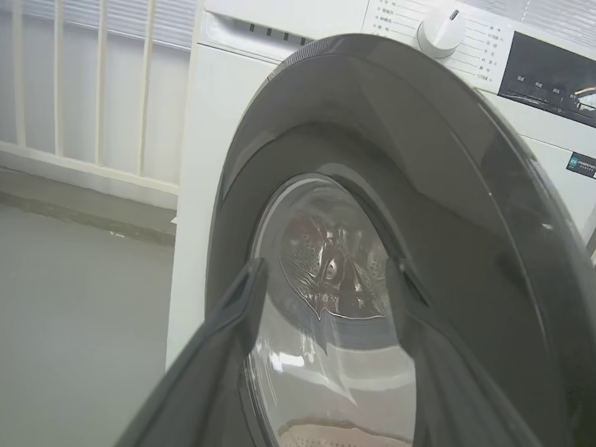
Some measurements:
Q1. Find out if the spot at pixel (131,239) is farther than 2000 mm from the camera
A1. Nope

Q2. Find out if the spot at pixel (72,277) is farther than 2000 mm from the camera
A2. Nope

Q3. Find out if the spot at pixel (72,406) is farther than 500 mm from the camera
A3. Yep

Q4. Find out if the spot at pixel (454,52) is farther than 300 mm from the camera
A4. Yep

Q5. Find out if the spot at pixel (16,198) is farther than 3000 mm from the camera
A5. Nope

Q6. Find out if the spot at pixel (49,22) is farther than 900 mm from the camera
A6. Yep

